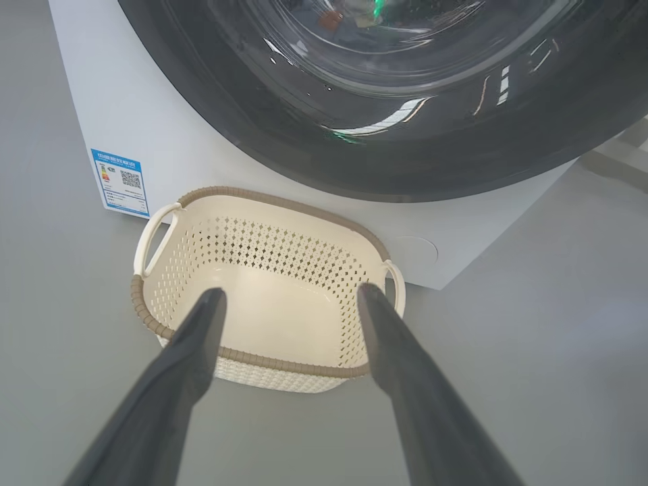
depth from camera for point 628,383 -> Roughly 597 mm
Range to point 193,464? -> Roughly 343 mm
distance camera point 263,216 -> Roughly 450 mm
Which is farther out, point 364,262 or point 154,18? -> Point 364,262
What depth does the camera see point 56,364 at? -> Roughly 356 mm
